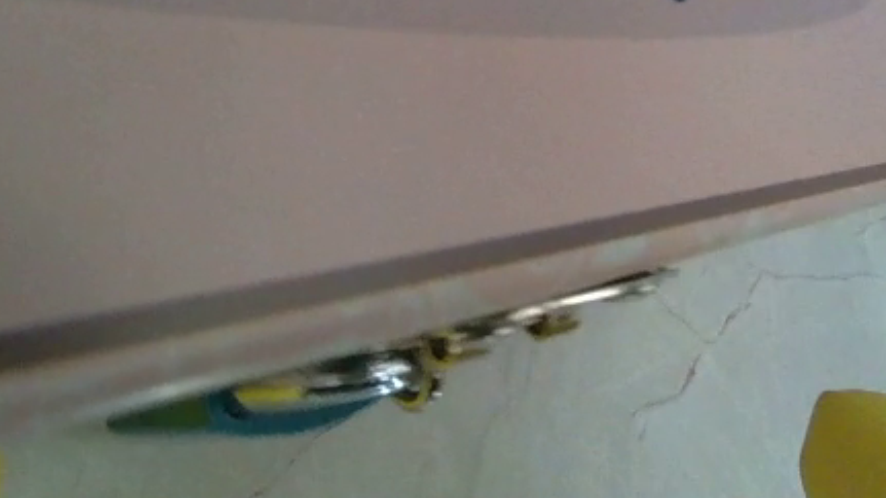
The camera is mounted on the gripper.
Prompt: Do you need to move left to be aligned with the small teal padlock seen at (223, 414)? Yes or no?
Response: Yes

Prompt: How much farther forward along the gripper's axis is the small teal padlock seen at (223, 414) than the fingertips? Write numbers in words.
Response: Two centimetres

